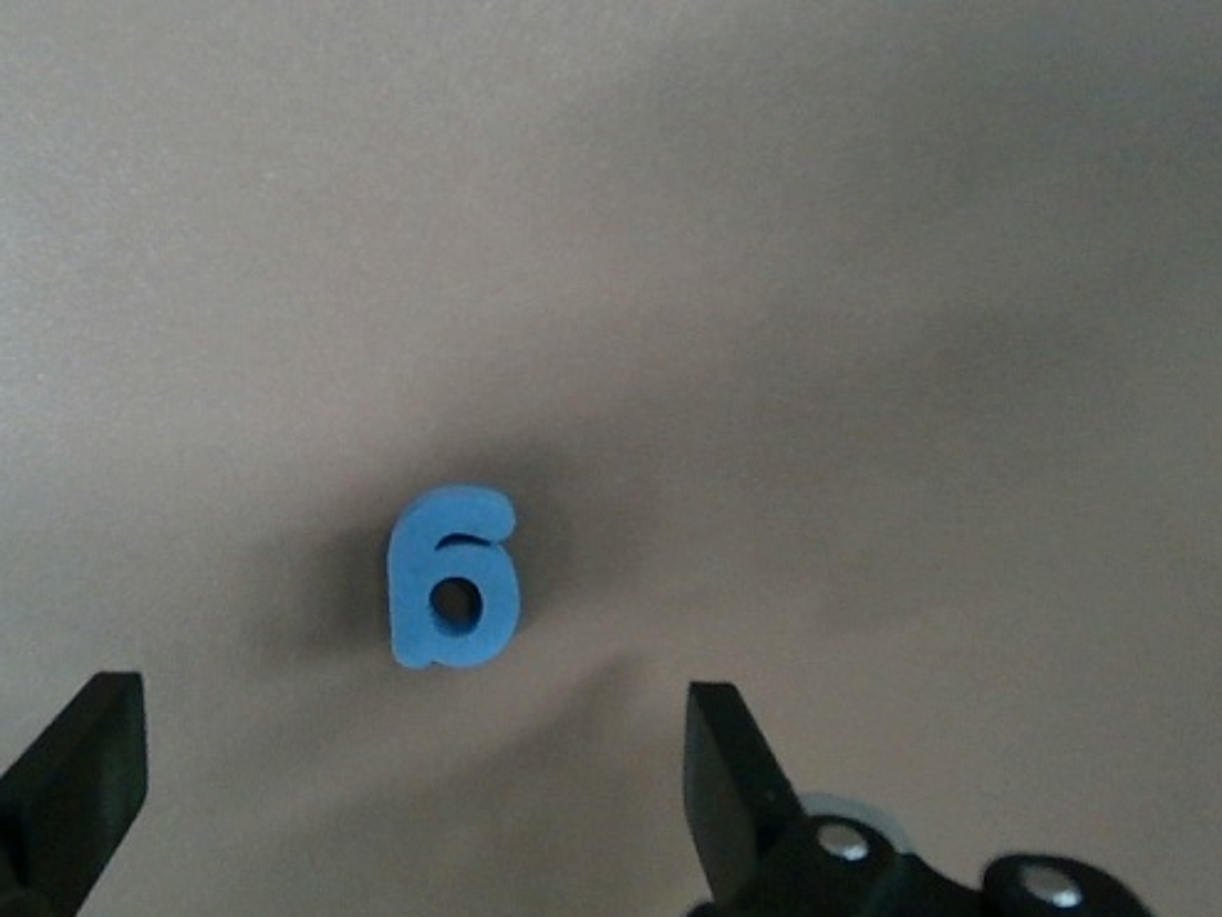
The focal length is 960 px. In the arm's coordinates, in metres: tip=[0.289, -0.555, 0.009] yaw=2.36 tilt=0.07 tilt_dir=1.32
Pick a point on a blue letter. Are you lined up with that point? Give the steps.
Blue letter: at (449, 566)
Where the gripper would land: (418, 675)
Error right in the picture: about 0.006 m
Error up in the picture: about 0.025 m
Picture right, in the arm's axes = (cos(yaw), sin(yaw)) = (cos(2.36), sin(2.36)) = (-0.710, 0.704)
Picture up, in the arm's axes = (-sin(yaw), cos(yaw)) = (-0.704, -0.710)
Move = error right * picture right + error up * picture up = 0.006 * (-0.710, 0.704) + 0.025 * (-0.704, -0.710) = (-0.022, -0.014) m
Goal = tip + move = (0.289, -0.555) + (-0.022, -0.014) = (0.267, -0.569) m
Length of the move = sqrt((-0.022)^2 + (-0.014)^2) = 0.026 m
Lined up (within 0.02 m)? 0.026 >= 0.02, so no
